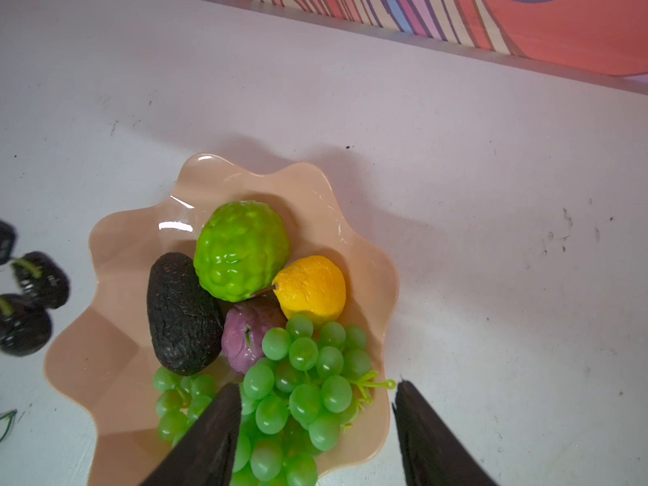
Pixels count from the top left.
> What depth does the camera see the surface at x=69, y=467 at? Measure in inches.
9.1 inches
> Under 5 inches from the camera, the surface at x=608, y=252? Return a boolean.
False
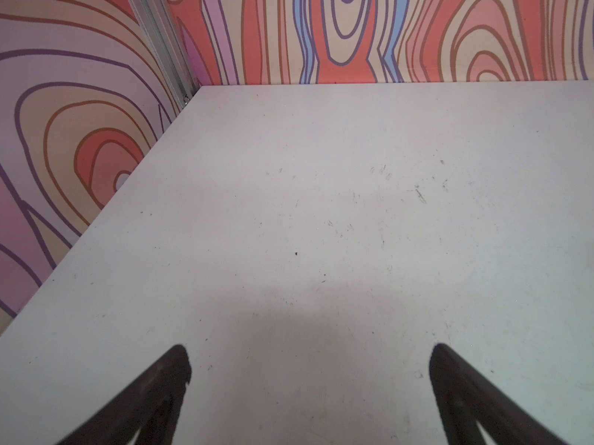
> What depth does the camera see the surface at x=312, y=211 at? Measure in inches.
8.8 inches
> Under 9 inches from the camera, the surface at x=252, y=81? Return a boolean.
False
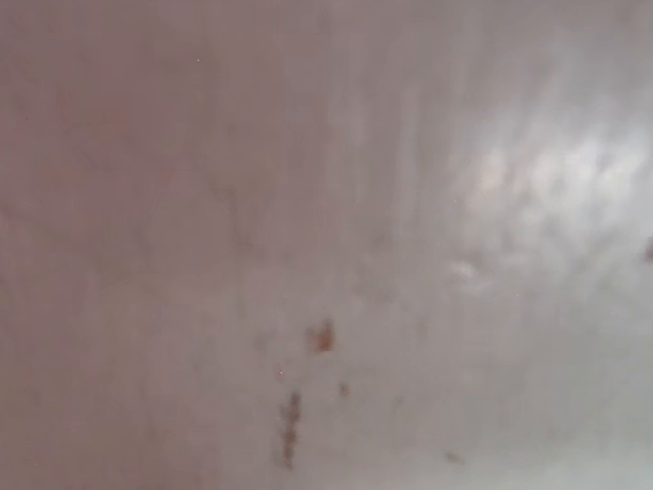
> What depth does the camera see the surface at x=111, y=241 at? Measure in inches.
1.8 inches
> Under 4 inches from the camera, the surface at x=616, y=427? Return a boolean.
True
